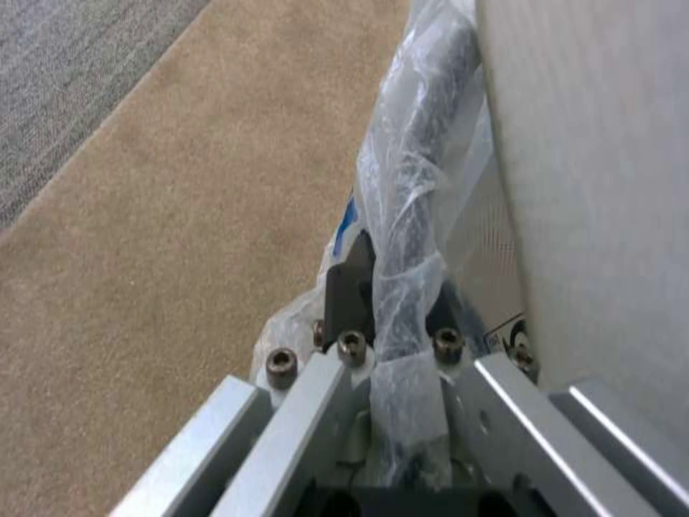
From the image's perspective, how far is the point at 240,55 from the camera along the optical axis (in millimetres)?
575

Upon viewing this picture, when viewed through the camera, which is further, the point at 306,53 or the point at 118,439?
the point at 306,53

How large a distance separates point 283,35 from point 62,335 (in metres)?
0.474

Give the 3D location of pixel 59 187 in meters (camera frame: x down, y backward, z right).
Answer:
(-0.068, -0.425, -0.355)

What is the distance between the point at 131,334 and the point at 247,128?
0.265 m

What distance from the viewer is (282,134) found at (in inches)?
20.84

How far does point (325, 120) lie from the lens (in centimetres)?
55.7

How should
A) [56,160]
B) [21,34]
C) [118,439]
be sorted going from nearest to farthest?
[118,439]
[56,160]
[21,34]

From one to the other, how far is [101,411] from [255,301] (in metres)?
0.174

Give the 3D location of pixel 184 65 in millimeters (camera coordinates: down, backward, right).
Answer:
(-228, -543, -255)

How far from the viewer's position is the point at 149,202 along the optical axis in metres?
0.443

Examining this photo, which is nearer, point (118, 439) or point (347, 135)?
point (118, 439)

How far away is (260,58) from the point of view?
58.1 cm

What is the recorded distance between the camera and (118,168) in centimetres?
45.2

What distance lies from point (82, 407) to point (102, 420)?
0.075ft

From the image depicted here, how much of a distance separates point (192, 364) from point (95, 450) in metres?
0.104

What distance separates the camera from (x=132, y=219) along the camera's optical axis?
1.412ft

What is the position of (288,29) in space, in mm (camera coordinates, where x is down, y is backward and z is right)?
(-309, -624, -106)

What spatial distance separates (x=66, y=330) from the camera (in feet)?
1.209

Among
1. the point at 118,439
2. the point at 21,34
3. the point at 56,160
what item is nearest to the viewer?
the point at 118,439

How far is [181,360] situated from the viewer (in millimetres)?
382

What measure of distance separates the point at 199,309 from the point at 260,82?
0.302 meters
